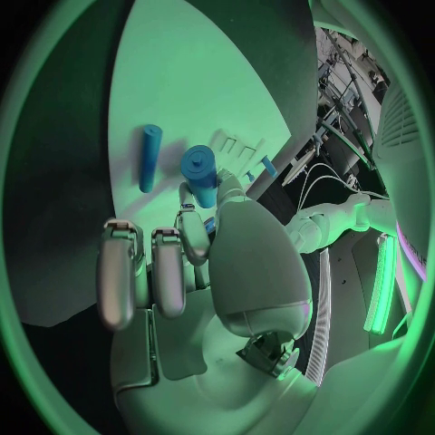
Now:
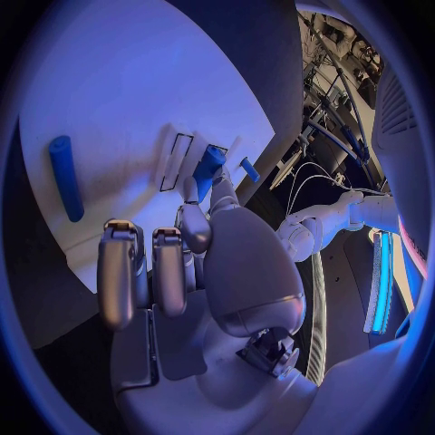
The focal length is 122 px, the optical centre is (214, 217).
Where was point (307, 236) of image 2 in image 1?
[315, 230]
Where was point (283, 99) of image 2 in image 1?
[299, 106]
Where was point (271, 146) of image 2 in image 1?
[287, 145]
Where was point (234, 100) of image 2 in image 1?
[263, 111]
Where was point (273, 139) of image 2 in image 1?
[289, 140]
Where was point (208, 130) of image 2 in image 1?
[243, 133]
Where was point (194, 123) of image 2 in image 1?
[235, 128]
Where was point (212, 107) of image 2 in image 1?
[248, 117]
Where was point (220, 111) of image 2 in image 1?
[253, 120]
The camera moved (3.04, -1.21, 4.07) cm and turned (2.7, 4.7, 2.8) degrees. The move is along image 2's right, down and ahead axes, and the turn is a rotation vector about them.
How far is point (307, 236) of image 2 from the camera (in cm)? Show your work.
Match in image 1: (315, 230)
Lens distortion: too large to triangulate
Depth by eye ≈ 25.1 cm
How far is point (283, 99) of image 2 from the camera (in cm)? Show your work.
Match in image 1: (299, 106)
Lens distortion: too large to triangulate
Depth by eye ≈ 17.1 cm
